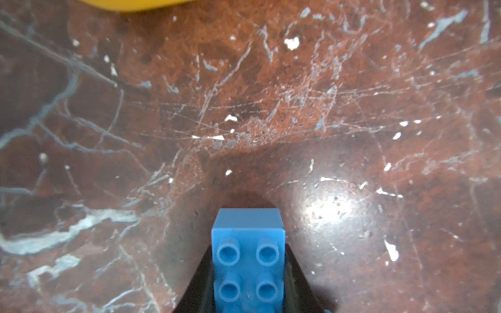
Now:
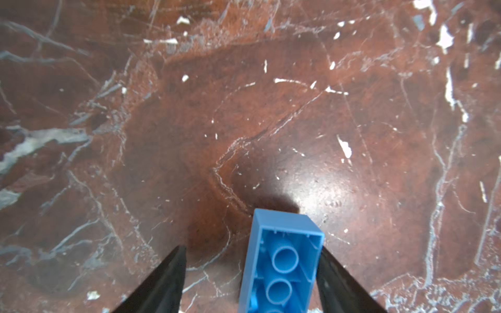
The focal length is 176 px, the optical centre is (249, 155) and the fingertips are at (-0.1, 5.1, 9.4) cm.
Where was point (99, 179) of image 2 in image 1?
[144, 255]
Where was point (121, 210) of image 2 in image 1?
[160, 282]
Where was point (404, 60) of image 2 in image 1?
[479, 164]
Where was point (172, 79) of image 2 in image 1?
[216, 173]
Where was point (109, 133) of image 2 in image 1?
[155, 217]
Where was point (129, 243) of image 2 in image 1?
[165, 311]
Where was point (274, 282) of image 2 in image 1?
out of view
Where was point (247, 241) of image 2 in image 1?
out of view
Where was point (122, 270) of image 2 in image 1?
out of view
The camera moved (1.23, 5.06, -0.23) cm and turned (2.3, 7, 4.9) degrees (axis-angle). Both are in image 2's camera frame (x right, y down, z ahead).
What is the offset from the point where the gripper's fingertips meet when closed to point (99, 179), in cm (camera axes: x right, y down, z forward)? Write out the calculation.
In image 1: (144, 255)
Lens distortion: small
With the camera's turn undone = (144, 255) rotated by (-2.3, -7, -4.9) degrees = (120, 284)
Disparity in y = 284 - 179 = 105 px
Pixels from centre = 284 - 155 = 129 px
Depth = (focal length * move down - pixels from centre * move ahead) / disparity = (176 * 5.06 - 129 * (-0.23)) / 105 = (890.56 - (-29.67)) / 105 = 920.23 / 105 = 8.8 cm
Right of the camera = (x - centre x) * depth / focal length = (99 - 249) * 8.8 / 176 = -7.5 cm
Down from the camera = (y - centre y) * depth / focal length = (179 - 155) * 8.8 / 176 = 1.2 cm
From the fingertips = (right, down, depth) - fingertips = (-7.5, 1.2, 8.8) - (-0.1, 5.1, 9.4) = (-7.4, -3.9, -0.6) cm
Between the fingers? no
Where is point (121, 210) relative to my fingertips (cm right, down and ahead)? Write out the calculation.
In image 1: (160, 282)
Lens distortion: small
With the camera's turn undone = (160, 282) rotated by (-2.3, -7, -4.9) degrees = (141, 312)
Disparity in y = 312 - 210 = 102 px
Pixels from centre = 312 - 155 = 157 px
Depth = (focal length * move down - pixels from centre * move ahead) / disparity = (176 * 5.06 - 157 * (-0.23)) / 102 = (890.56 - (-36.11)) / 102 = 926.67 / 102 = 9.1 cm
Right of the camera ≈ -6.6 cm
Down from the camera ≈ 2.6 cm
From the fingertips = (right, down, depth) - fingertips = (-6.6, 2.6, 9.1) - (-0.1, 5.1, 9.4) = (-6.5, -2.5, -0.3) cm
Between the fingers? no
